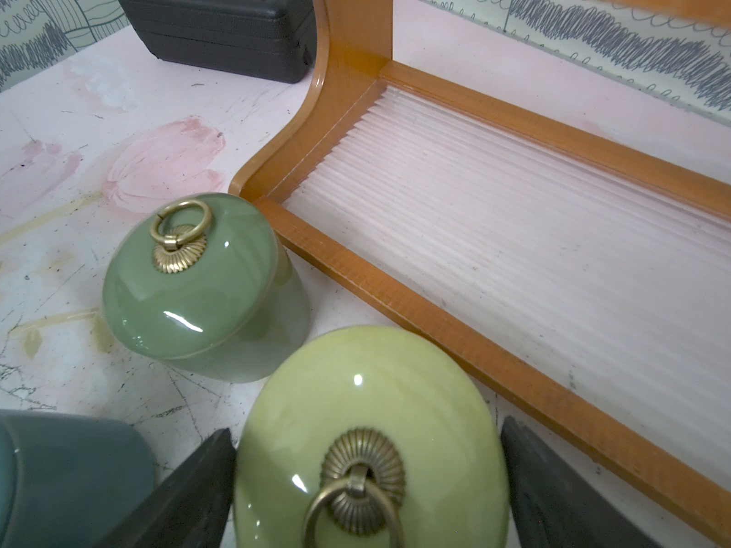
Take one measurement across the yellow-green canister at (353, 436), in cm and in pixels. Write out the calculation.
Physical span ≈ 7.5 cm
Endpoints: (241, 436), (499, 436)
Apparent span = 499 − 241 = 258 px
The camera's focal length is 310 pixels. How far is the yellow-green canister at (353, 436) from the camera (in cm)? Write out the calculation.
Distance from the camera = focal length × physical span / apparent span = 310 × 7.5 / 258 = 9.0 cm
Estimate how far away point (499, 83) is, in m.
0.285
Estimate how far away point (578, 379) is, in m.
0.170
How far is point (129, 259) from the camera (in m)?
0.126
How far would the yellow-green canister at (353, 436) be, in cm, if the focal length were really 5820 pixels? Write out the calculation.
Distance from the camera = focal length × physical span / apparent span = 5820 × 7.5 / 258 = 169.2 cm
